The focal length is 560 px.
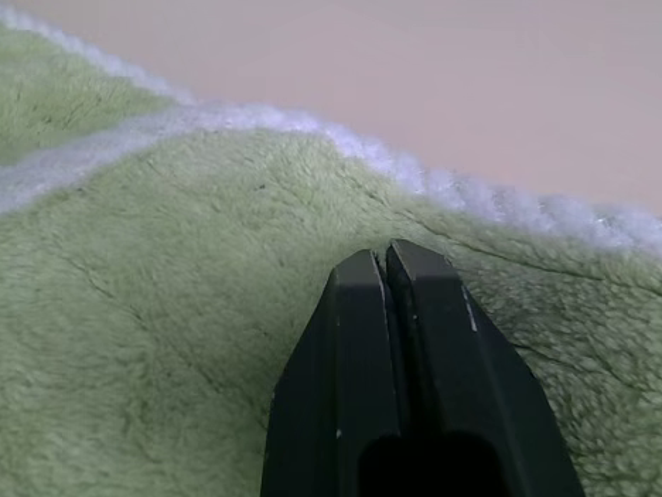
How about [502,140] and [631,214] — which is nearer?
[631,214]

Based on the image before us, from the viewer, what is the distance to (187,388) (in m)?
0.09

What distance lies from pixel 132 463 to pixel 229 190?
2.19 inches

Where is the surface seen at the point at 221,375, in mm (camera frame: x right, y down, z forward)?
(-17, 20, 87)

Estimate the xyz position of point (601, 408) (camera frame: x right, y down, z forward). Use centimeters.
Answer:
(3.6, 2.2, 7.5)

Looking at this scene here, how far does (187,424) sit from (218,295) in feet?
0.08

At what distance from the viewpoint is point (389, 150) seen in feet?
0.41

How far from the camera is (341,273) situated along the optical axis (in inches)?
3.25

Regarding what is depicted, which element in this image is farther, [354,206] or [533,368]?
[354,206]

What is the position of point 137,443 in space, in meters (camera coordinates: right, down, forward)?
(-0.027, 0.028, 0.079)

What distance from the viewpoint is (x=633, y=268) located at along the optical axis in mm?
90

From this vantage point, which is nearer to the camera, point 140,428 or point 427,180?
point 140,428

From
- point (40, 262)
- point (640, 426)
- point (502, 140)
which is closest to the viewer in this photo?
point (640, 426)

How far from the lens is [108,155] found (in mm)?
120

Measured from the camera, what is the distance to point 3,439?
78 mm

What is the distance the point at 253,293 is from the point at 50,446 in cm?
3.8

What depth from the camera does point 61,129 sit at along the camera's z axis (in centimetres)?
12.8

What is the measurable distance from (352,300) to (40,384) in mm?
49

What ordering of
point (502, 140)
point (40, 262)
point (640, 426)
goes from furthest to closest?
point (502, 140) → point (40, 262) → point (640, 426)

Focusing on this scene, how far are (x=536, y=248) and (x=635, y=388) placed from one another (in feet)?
0.10

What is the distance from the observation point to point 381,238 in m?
0.10

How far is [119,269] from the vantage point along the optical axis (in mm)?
98

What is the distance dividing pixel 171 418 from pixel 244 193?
48mm
